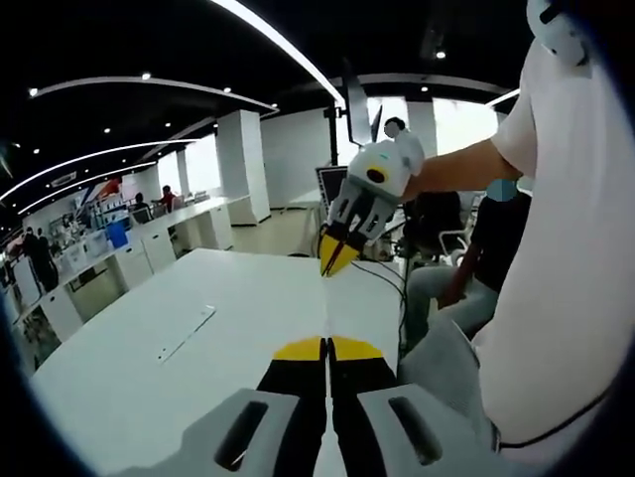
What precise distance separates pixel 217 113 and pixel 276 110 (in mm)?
1442

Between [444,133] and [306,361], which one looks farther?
[444,133]

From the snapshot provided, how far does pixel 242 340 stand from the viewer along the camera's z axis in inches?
19.58

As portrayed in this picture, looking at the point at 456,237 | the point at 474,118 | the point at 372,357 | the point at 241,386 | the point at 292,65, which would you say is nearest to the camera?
the point at 372,357

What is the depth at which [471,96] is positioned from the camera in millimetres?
2888

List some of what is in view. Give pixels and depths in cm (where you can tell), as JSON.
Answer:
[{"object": "pale flat strip", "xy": [186, 333], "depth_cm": 50.0}, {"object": "white tabletop", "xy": [150, 378]}, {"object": "clear plastic zip bag", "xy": [325, 309]}, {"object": "seated person", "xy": [451, 279], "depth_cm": 87.0}]

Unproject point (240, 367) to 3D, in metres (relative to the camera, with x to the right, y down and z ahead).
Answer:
(-0.198, 0.312, 0.408)

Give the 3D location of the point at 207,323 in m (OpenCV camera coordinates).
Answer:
(-0.364, 0.271, 0.553)

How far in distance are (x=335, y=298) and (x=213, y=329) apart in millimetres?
403

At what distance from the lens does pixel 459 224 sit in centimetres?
155.6

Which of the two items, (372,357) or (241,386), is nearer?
(372,357)

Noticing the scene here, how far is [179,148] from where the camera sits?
4.912 meters

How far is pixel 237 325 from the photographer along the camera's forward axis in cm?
55.3

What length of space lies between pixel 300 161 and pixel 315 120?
1.042 meters

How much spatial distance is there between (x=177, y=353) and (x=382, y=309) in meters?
0.622

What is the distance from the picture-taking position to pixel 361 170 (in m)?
0.240

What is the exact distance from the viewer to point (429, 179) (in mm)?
300

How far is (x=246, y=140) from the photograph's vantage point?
12.773 feet
